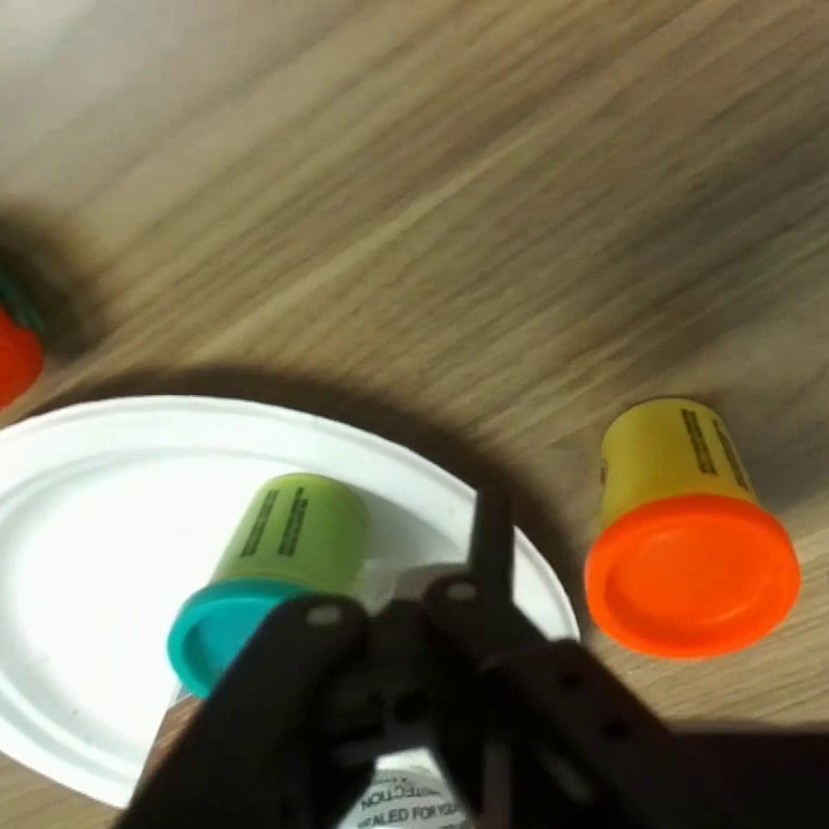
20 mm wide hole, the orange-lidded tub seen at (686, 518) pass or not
No

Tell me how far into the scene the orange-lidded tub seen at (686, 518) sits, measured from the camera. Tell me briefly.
About 191 mm from the camera.

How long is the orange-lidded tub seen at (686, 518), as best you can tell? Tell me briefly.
Probably 68 mm.

